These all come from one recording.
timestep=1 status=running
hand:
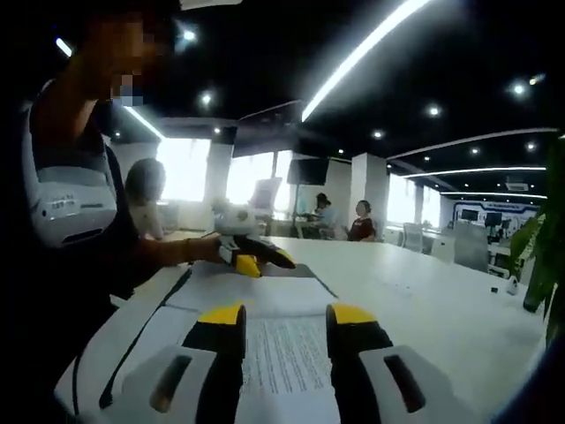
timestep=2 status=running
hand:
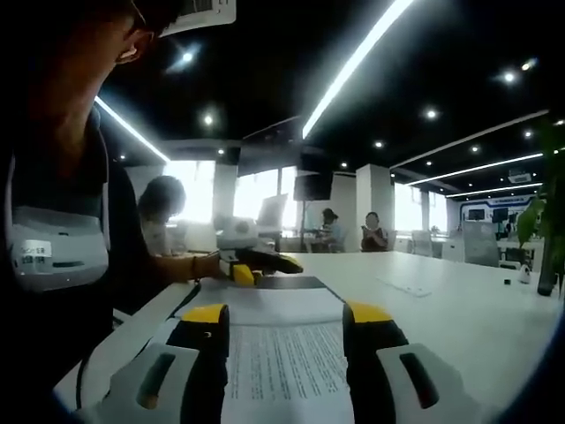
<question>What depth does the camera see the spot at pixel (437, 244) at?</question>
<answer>about 2.135 m</answer>
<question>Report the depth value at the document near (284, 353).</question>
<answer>about 0.176 m</answer>
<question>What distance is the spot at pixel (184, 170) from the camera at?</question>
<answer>about 4.391 m</answer>
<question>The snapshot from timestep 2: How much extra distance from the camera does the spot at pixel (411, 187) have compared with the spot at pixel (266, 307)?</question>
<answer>about 4.679 m</answer>
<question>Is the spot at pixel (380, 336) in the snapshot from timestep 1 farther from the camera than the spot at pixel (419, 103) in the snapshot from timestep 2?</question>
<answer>no</answer>
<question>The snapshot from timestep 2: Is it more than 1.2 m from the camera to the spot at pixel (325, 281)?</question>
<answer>no</answer>
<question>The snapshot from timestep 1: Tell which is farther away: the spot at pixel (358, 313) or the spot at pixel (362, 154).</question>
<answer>the spot at pixel (362, 154)</answer>
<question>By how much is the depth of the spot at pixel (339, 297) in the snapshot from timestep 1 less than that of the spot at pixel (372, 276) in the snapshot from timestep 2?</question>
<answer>0.197 m</answer>
